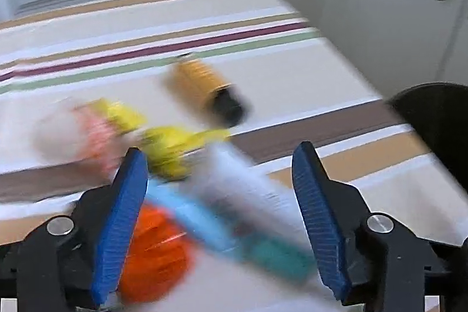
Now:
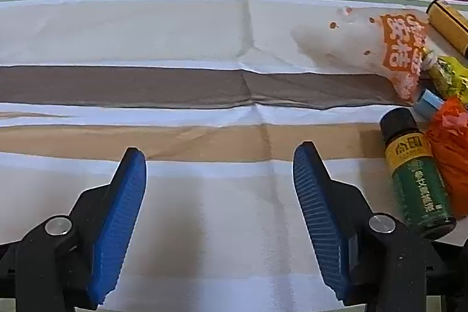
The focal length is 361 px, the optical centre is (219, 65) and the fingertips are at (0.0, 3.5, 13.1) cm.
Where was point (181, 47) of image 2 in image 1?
out of view
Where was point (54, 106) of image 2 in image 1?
out of view
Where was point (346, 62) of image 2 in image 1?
[62, 153]
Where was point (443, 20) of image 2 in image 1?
[178, 80]
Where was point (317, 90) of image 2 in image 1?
[34, 184]
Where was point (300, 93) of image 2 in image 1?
[18, 189]
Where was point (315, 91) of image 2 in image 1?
[31, 185]
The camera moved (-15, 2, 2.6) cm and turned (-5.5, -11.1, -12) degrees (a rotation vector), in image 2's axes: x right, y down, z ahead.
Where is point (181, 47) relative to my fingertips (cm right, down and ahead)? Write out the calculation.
Same point in image 1: out of view, so can't triangulate
Estimated depth ≈ 23.4 cm
Right of the camera = (x - centre x) × depth / focal length = (181 - 219) × 23.4 / 361 = -2.5 cm
Down from the camera = (y - centre y) × depth / focal length = (47 - 65) × 23.4 / 361 = -1.2 cm
From the fingertips = (right, down, depth) - fingertips = (-2.5, -1.2, 23.4) - (0.0, 3.5, 13.1) = (-2.5, -4.7, 10.3) cm
Between the fingers? no
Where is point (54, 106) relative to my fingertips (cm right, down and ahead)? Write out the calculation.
Same point in image 1: out of view, so can't triangulate
Estimated depth ≈ 19.3 cm
Right of the camera ≈ -9.6 cm
Down from the camera ≈ 2.4 cm
From the fingertips = (right, down, depth) - fingertips = (-9.6, 2.4, 19.3) - (0.0, 3.5, 13.1) = (-9.6, -1.1, 6.2) cm
Between the fingers? no
